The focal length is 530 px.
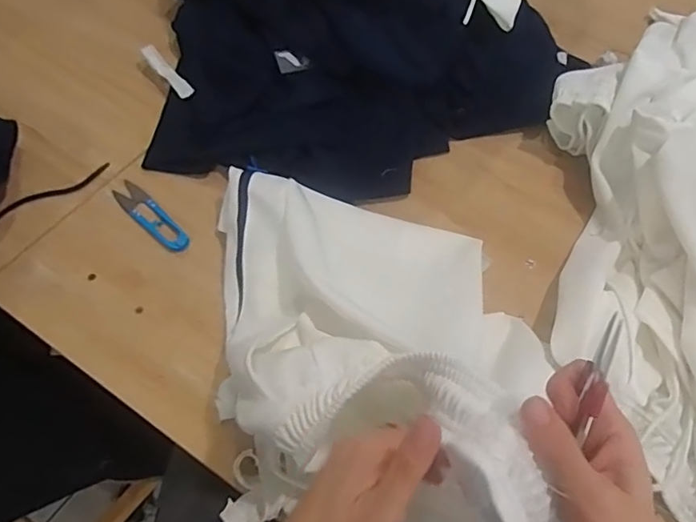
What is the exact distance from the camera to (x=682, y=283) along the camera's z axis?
1.568ft

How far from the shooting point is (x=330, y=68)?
0.631 metres

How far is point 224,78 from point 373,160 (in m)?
0.200

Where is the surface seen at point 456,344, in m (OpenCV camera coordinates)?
(0.095, 0.070, 0.450)

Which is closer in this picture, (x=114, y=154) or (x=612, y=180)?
(x=612, y=180)

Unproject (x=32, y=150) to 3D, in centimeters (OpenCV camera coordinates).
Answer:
(-35.7, -13.1, 66.3)

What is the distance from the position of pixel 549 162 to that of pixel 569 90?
9.8cm

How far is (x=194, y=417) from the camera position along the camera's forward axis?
0.515 meters

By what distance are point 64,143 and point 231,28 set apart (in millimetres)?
252

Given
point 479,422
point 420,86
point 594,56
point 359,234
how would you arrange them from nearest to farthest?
point 479,422, point 359,234, point 420,86, point 594,56

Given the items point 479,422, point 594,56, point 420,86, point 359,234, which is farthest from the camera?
point 594,56

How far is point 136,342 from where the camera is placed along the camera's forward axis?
549 mm

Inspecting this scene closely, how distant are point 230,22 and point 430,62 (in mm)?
242

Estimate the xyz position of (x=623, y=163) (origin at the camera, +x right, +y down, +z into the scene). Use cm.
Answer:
(30.9, -10.9, 55.5)

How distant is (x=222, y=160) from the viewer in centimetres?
63.8

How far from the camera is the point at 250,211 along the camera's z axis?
0.570m

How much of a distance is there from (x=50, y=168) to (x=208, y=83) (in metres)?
0.208

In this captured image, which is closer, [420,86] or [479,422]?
[479,422]

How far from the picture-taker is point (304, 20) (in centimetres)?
62.6

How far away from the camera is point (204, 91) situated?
2.159 ft

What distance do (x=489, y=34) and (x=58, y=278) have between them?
0.562 m

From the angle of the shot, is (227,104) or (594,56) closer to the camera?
(227,104)

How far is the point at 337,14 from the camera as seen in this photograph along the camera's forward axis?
62.4 cm
